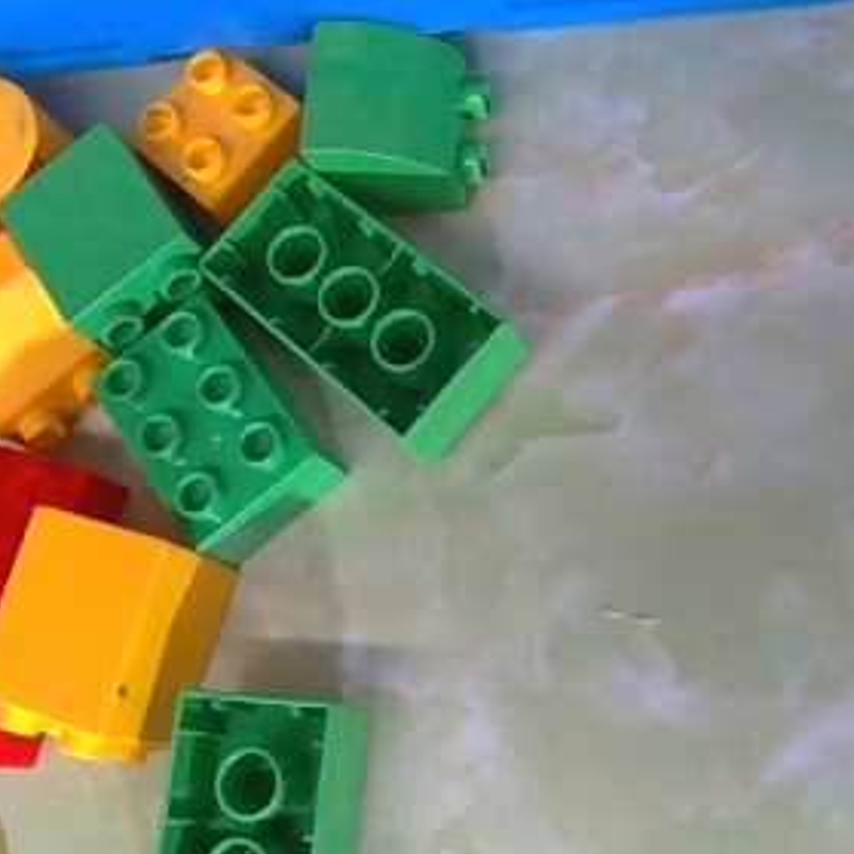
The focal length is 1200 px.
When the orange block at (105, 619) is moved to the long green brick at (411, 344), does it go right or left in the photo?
right
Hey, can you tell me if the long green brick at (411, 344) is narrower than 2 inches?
yep
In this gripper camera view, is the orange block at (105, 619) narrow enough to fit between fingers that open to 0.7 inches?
nope
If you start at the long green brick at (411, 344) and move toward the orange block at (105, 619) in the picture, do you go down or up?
down
